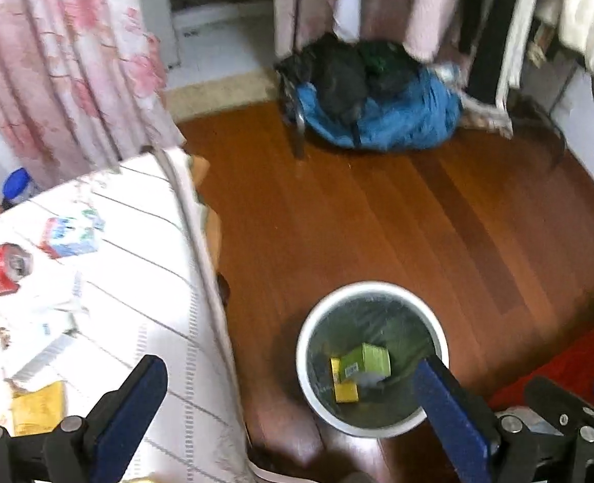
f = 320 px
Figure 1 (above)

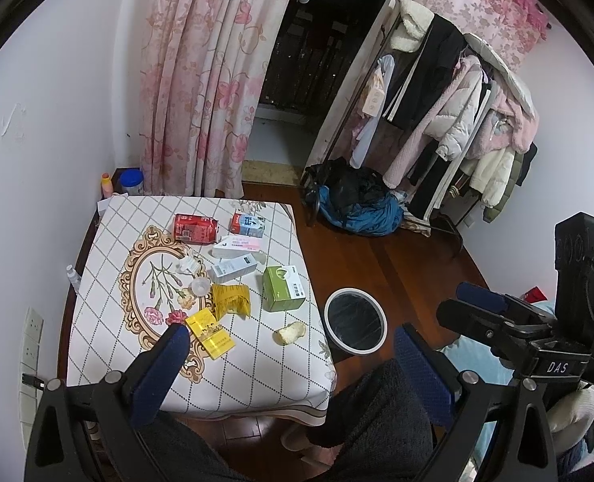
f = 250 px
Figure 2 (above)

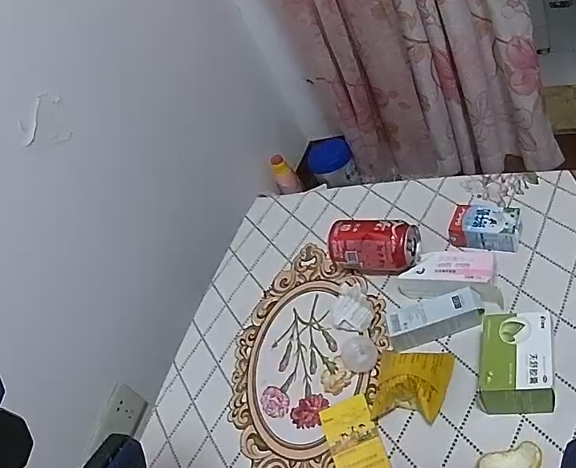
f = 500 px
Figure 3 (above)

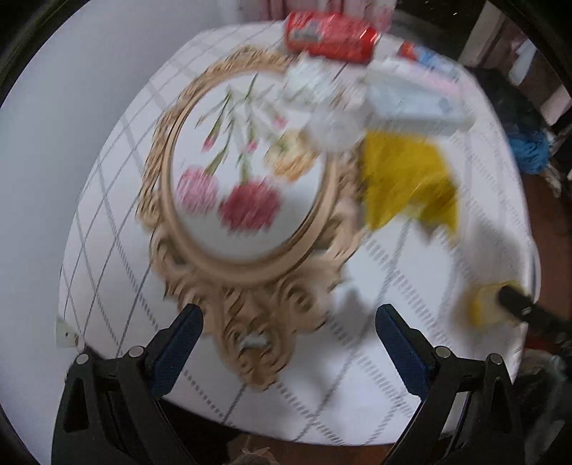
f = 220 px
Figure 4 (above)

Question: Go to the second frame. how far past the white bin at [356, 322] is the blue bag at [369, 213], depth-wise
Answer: about 47.3 cm

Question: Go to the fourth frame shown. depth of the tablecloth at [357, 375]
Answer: about 12.1 cm

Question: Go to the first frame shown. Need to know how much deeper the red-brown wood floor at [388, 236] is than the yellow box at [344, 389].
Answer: about 25.7 cm

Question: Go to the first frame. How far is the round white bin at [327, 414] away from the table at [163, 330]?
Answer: about 25.5 cm

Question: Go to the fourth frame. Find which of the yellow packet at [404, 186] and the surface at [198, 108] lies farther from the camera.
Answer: the surface at [198, 108]

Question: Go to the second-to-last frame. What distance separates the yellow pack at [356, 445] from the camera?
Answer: about 45.5 cm

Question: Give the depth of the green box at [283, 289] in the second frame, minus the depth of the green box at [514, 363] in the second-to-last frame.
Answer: 10.0 cm

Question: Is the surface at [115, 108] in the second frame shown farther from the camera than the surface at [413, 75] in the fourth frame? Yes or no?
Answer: yes

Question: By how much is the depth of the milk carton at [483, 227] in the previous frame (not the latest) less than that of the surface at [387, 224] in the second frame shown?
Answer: 84.5 cm

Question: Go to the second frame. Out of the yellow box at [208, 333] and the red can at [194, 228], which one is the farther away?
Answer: the red can

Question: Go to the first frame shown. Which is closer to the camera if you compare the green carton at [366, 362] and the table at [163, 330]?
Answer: the table

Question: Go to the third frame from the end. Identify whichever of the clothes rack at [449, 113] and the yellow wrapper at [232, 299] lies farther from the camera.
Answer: the clothes rack

